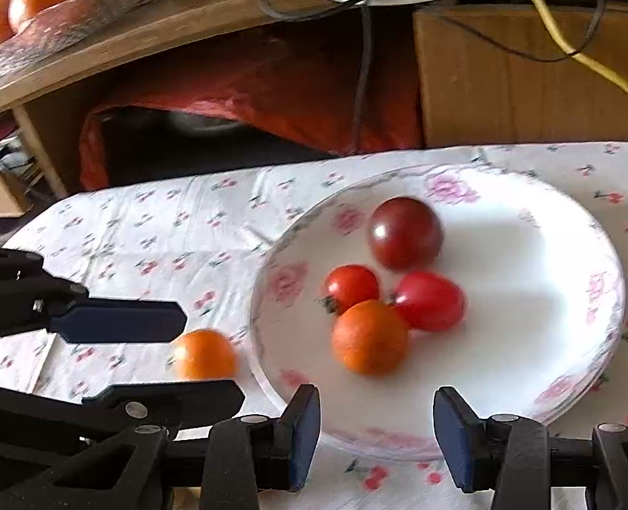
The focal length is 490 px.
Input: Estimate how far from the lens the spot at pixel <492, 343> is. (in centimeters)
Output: ~22.1 centimetres
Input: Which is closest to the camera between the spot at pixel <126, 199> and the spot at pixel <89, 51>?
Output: the spot at pixel <89, 51>
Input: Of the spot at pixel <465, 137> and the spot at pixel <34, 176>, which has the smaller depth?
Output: the spot at pixel <465, 137>
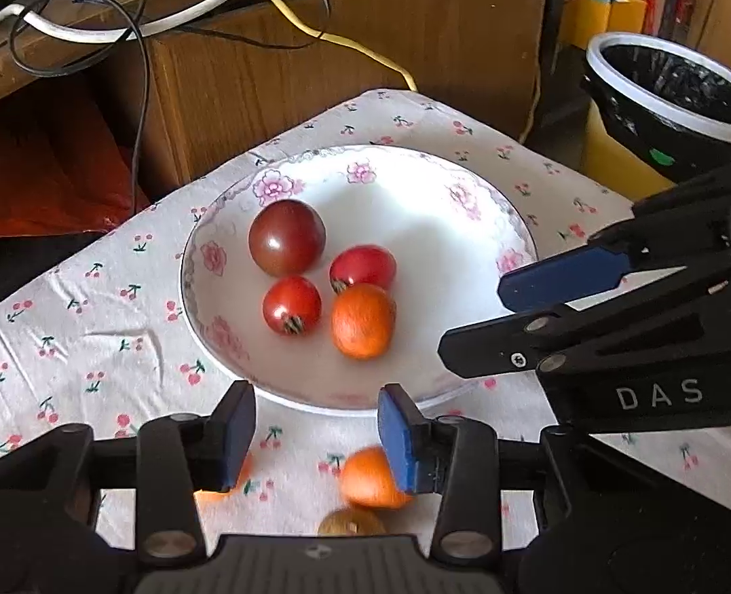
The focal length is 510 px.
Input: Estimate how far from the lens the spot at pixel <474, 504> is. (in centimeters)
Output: ~7.2 centimetres
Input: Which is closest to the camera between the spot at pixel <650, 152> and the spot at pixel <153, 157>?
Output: the spot at pixel <153, 157>
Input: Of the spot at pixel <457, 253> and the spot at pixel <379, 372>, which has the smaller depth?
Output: the spot at pixel <379, 372>
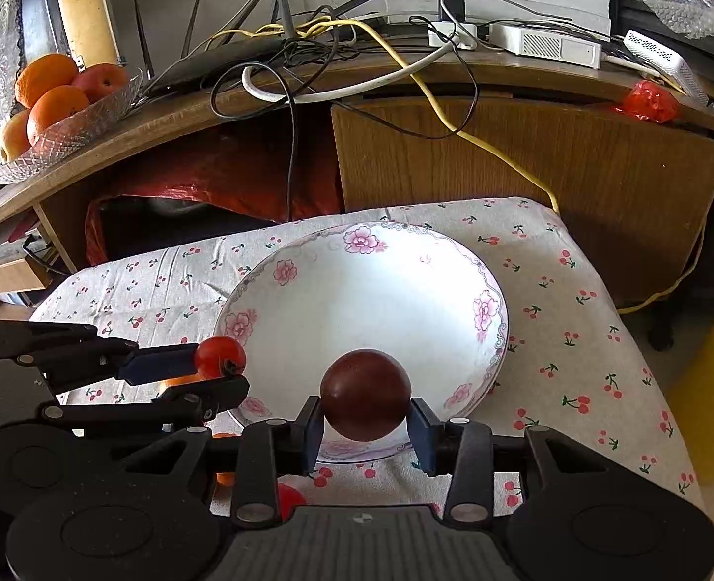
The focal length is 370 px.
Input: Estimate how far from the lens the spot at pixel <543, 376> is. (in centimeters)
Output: ~19.9 centimetres
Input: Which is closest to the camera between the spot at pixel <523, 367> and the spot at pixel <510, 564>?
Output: the spot at pixel <510, 564>
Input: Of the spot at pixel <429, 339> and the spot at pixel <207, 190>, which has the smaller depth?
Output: the spot at pixel <429, 339>
